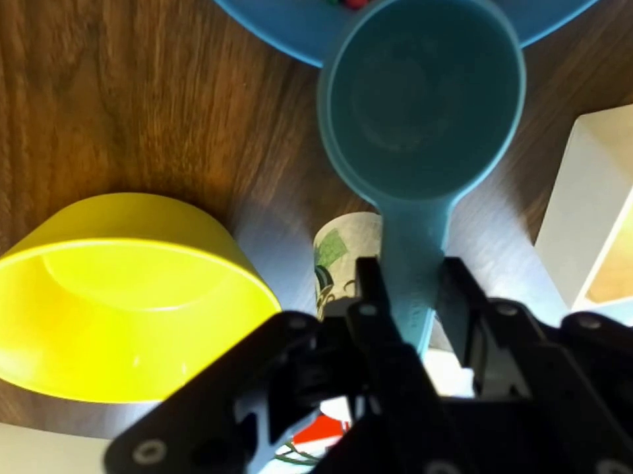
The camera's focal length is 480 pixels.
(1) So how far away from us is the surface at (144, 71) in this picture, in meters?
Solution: approximately 0.233 m
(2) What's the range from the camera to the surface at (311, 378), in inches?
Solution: approximately 4.7 in
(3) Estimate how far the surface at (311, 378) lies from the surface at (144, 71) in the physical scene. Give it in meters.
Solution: approximately 0.181 m
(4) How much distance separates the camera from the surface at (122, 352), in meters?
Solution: approximately 0.355 m
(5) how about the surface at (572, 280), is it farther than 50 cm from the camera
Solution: no
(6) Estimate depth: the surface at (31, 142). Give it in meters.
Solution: approximately 0.253 m
